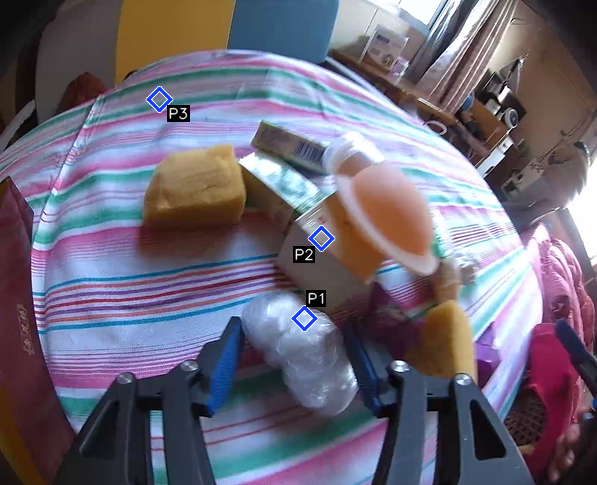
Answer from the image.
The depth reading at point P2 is 4.8 inches.
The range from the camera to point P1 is 4.3 inches.
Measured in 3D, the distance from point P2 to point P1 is 1.7 inches.
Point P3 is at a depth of 8.0 inches.
